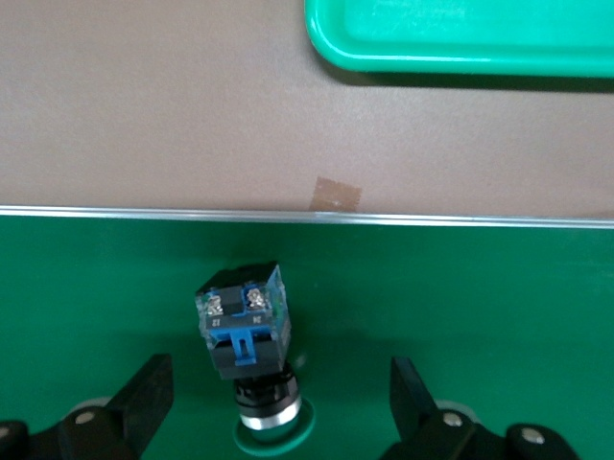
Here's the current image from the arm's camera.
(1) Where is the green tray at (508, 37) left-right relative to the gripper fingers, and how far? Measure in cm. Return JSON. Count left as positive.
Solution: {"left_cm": -12.7}
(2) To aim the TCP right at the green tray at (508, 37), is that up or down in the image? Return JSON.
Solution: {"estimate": "up"}
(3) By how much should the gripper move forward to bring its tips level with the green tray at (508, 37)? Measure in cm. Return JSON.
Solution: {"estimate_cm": 6.8}
